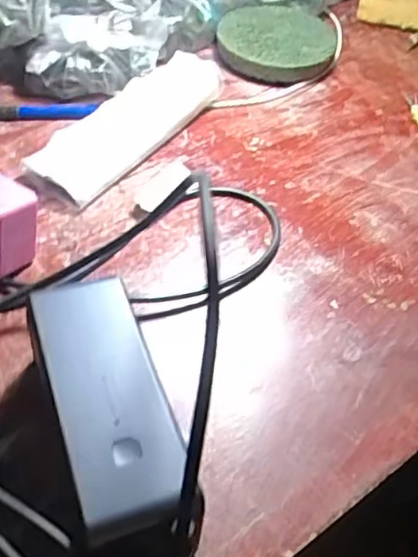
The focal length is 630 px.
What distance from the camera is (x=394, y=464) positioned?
0.325 metres

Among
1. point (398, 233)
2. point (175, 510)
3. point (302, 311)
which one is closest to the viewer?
point (175, 510)

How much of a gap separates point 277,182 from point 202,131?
82 millimetres

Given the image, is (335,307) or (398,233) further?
(398,233)

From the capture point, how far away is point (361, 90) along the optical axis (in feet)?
1.864

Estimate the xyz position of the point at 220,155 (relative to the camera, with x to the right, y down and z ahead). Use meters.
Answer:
(0.009, -0.096, 0.487)

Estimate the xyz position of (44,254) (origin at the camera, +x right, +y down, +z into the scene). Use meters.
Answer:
(-0.105, -0.015, 0.403)

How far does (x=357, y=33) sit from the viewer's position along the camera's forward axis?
64.1 cm

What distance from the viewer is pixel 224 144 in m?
0.497

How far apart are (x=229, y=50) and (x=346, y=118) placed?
11.9 cm

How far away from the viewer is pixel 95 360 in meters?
0.286

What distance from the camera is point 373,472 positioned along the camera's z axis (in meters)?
0.321

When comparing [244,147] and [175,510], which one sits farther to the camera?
[244,147]

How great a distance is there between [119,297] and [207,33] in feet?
1.172

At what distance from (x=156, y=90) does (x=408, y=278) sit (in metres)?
0.243

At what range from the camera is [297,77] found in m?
0.559

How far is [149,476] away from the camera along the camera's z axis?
0.834 ft

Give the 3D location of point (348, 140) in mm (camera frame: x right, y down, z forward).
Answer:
(115, -113, 514)

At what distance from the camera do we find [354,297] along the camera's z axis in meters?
0.397

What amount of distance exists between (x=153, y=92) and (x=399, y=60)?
26.6 centimetres

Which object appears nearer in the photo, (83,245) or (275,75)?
(83,245)

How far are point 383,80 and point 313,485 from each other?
0.408m

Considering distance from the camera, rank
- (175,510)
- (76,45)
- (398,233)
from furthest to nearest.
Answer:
1. (76,45)
2. (398,233)
3. (175,510)
